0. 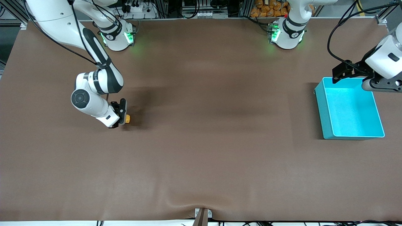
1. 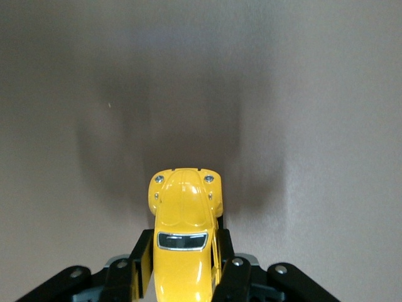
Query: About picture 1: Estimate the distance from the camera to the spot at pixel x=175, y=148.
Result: 163 millimetres or so.
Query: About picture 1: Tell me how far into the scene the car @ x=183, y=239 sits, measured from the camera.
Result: The camera is 136 millimetres from the car @ x=183, y=239.
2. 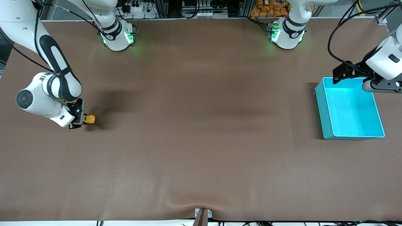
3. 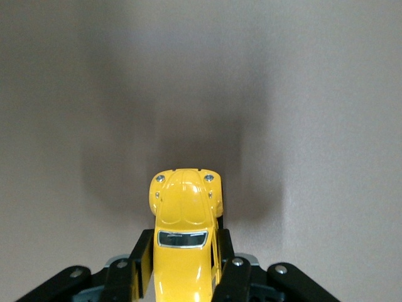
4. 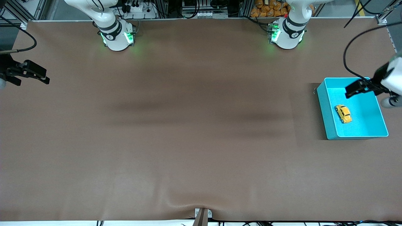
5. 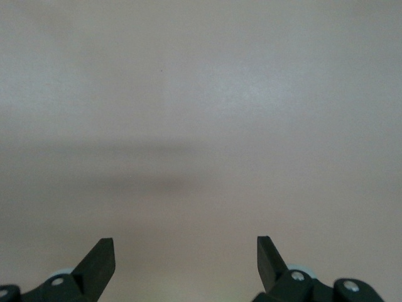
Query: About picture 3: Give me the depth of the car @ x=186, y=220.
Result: Its depth is about 141 millimetres.
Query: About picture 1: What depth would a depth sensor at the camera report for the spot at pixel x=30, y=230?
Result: Somewhere near 185 millimetres.
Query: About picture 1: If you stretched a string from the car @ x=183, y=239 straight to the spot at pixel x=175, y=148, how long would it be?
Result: Estimated: 58 millimetres.
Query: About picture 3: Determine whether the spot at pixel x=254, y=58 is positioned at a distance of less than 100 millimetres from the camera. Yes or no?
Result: No.
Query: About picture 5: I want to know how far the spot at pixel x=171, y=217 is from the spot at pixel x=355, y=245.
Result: It comes to 504 millimetres.
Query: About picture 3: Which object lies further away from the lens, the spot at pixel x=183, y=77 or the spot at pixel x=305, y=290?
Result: The spot at pixel x=183, y=77 is the farther one.
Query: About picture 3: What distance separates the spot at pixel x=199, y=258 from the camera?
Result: It's 135 millimetres away.
